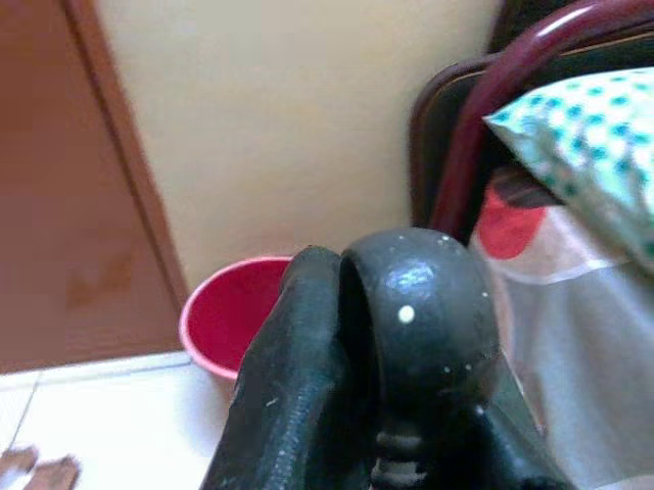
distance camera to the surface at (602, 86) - 0.424 meters.
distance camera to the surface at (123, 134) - 0.590 meters.
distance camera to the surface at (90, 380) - 0.868 meters.
